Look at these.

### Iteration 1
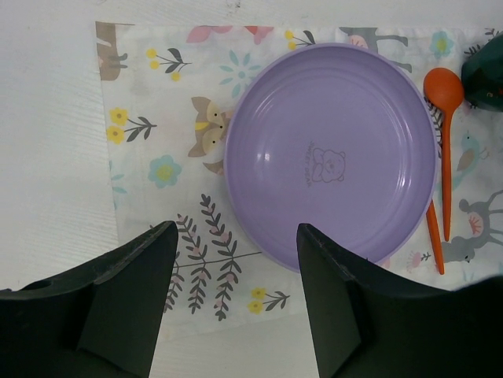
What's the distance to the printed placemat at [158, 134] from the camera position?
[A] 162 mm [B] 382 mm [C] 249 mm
C
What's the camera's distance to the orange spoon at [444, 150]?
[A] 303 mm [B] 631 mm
A
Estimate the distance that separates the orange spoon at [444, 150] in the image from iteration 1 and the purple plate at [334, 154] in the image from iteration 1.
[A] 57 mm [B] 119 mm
B

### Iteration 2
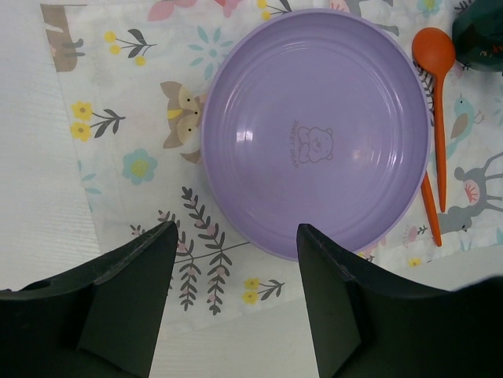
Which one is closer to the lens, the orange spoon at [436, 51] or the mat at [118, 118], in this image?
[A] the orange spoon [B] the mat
B
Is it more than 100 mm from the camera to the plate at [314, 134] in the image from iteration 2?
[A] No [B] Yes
B
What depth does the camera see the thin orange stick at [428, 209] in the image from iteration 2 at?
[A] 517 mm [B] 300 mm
B
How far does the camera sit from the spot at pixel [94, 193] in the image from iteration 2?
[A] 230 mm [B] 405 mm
A
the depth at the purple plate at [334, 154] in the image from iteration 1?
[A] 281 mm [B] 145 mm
A
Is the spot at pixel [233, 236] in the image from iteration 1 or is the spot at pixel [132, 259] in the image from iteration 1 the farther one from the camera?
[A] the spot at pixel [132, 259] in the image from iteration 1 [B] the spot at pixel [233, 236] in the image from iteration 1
B
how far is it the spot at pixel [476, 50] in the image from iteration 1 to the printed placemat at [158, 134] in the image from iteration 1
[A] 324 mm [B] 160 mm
A
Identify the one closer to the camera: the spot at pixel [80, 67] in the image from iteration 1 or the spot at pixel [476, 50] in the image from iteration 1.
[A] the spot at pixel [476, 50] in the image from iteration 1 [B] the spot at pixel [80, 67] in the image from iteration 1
B
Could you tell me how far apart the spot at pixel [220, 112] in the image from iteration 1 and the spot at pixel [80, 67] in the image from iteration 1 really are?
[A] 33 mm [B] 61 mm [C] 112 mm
C
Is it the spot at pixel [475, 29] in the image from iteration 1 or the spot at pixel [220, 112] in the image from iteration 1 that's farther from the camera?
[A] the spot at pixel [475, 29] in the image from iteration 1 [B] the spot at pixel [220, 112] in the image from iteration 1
A
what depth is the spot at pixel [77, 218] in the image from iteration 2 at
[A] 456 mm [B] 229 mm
B
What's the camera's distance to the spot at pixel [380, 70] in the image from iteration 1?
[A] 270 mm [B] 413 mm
A
